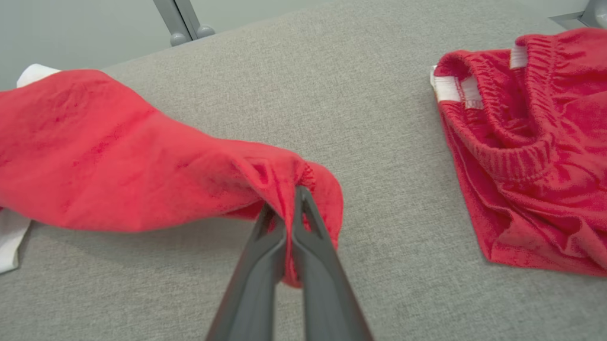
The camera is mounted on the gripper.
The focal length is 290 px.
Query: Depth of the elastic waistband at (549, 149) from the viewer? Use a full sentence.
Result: The range from the camera to the elastic waistband at (549, 149) is 14.0 centimeters.
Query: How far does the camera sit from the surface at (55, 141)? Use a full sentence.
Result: The z-distance from the camera to the surface at (55, 141) is 15.9 centimeters.
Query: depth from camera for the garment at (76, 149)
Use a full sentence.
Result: The garment at (76, 149) has a depth from the camera of 15.5 centimeters.
